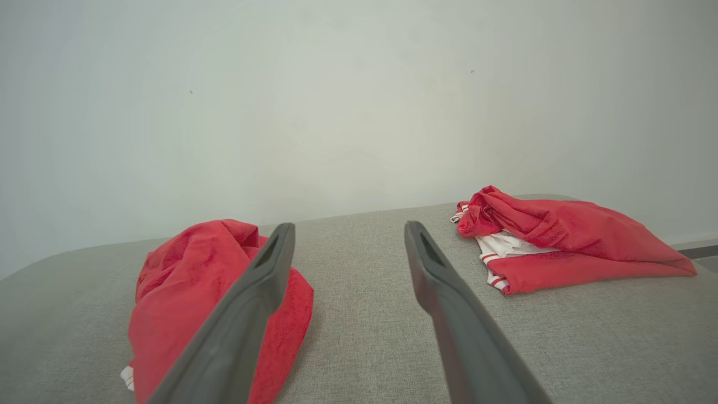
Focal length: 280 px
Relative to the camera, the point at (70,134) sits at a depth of 604 millimetres.
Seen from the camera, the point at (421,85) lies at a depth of 549 millimetres.
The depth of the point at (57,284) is 385 millimetres.
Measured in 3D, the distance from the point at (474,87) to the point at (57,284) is 778 millimetres.
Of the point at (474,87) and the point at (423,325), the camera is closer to the point at (423,325).
